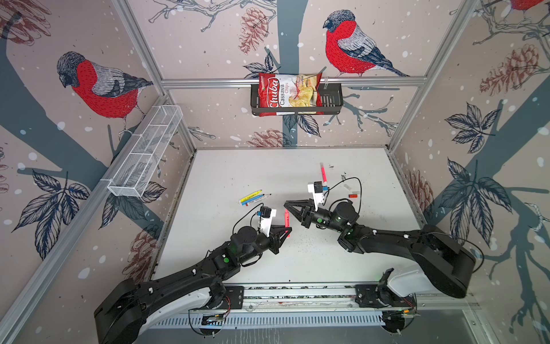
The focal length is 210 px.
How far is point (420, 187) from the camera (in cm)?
101.0
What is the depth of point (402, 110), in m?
1.083
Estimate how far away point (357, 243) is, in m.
0.621
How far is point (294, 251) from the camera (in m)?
0.855
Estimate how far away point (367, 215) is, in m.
0.957
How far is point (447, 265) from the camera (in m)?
0.437
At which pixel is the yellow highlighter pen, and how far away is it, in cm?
(253, 194), 102.2 cm
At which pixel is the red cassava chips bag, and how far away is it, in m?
(276, 90), 0.891 m
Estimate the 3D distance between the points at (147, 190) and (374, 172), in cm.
109.7
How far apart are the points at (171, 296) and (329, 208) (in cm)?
47.9
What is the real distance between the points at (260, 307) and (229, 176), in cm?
61.3
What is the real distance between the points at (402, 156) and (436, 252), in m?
0.789
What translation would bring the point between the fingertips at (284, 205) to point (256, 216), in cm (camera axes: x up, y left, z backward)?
-2.5, 9.1, 5.7
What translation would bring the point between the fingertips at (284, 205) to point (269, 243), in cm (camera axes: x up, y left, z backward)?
-11.1, 5.0, 5.3
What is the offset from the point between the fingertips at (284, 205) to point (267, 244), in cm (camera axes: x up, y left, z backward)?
-11.4, 5.4, 5.5
